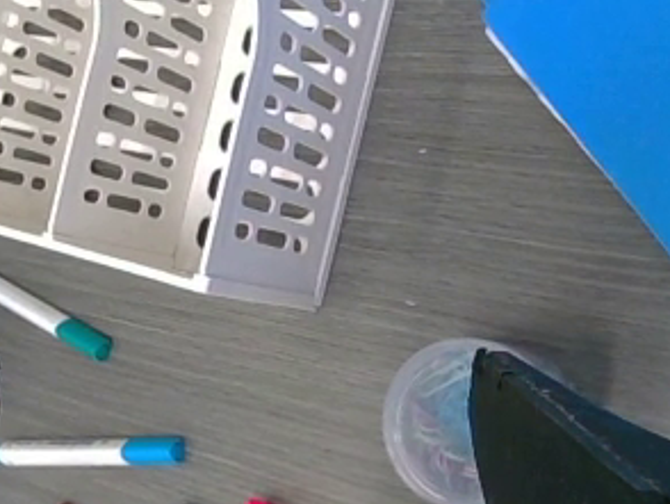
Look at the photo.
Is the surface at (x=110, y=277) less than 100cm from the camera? Yes.
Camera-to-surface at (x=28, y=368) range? Estimated at 47cm.
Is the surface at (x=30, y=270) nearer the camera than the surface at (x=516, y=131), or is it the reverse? The surface at (x=516, y=131), I think.
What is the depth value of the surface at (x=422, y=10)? I'd estimate 39cm.
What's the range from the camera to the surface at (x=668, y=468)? Roughly 10cm.
